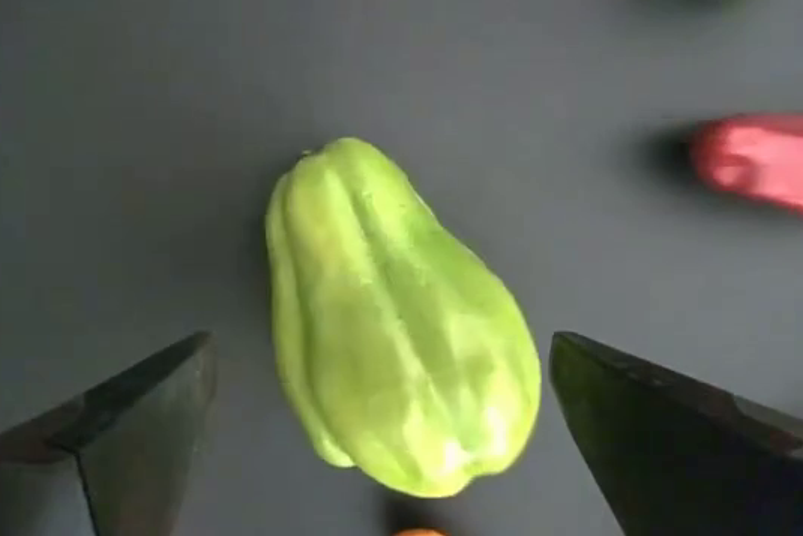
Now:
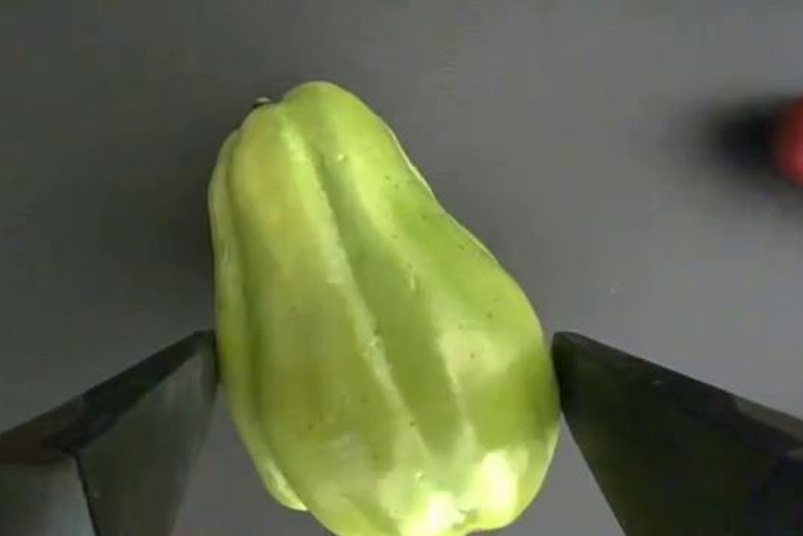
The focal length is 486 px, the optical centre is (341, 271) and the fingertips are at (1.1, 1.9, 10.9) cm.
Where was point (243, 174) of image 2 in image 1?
[295, 206]
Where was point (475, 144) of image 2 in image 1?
[453, 169]
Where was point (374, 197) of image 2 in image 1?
[393, 220]
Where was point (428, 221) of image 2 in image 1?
[432, 236]
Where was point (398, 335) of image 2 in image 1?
[414, 319]
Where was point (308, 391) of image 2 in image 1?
[350, 362]
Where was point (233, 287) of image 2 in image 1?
[288, 288]
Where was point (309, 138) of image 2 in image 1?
[344, 179]
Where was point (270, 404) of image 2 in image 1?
[319, 373]
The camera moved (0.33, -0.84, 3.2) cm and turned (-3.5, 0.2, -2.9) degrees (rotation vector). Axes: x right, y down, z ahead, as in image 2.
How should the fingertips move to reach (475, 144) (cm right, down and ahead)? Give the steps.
Same point in image 1: (453, 169)
Lens distortion: small
Corrected for the turn = (453, 169) rotated by (3.5, -0.2, 2.9) degrees = (459, 144)
Shift in x = 459 - 475 = -16 px
Pixels from centre = 459 - 341 = 118 px
Depth = (focal length * move right - pixels from centre * move ahead) / shift = (486 * 0.33 - 118 * 3.2) / (-16) = (160.38 - 377.6) / (-16) = -217.22 / (-16) = 13.6 cm
Right of the camera = (x - centre x) * depth / focal length = (475 - 341) * 13.6 / 486 = 3.7 cm
Down from the camera = (y - centre y) * depth / focal length = (144 - 271) * 13.6 / 486 = -3.6 cm
Offset = (right, down, depth) - fingertips = (3.7, -3.6, 13.6) - (1.1, 1.9, 10.9) = (2.6, -5.5, 2.7) cm
Between the fingers? no
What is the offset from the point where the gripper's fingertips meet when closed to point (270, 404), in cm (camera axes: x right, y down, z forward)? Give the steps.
Same point in image 1: (319, 373)
Lens distortion: small
Corrected for the turn = (319, 373) rotated by (3.5, -0.2, 2.9) degrees = (313, 341)
Shift in y = 341 - 404 = -63 px
Pixels from centre = 341 - 271 = 70 px
Depth = (focal length * move down - pixels from centre * move ahead) / shift = (486 * (-0.84) - 70 * 3.2) / (-63) = (-408.24 - 224) / (-63) = -632.24 / (-63) = 10.0 cm
Right of the camera = (x - centre x) * depth / focal length = (270 - 341) * 10.0 / 486 = -1.5 cm
Down from the camera = (y - centre y) * depth / focal length = (404 - 271) * 10.0 / 486 = 2.7 cm
Offset = (right, down, depth) - fingertips = (-1.5, 2.7, 10.0) - (1.1, 1.9, 10.9) = (-2.6, 0.8, -0.9) cm
Between the fingers? maybe
